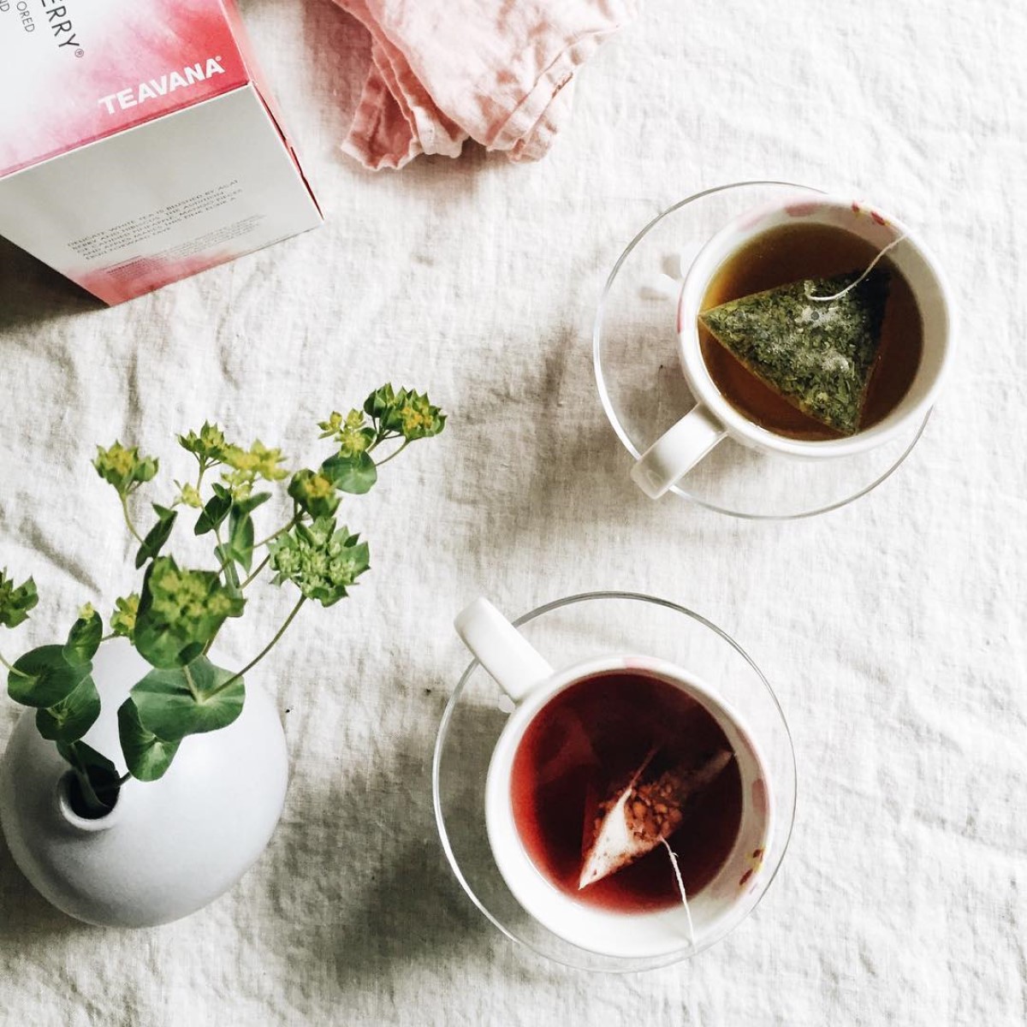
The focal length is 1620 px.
Input: how wide is the green pyramid tea bag located at (808, 342), more than 10 centimeters? Answer yes or no.
Output: No
Input: Say how far the glass teacup with green tea located at (804, 335) is from the glass saucer located at (566, 647). Answer in centimetres.
Output: 13.6 centimeters
Input: Estimate the physical length of the red-brown pyramid tea bag located at (642, 816) from the picture. Answer in centimetres.
Output: 6.5 centimeters
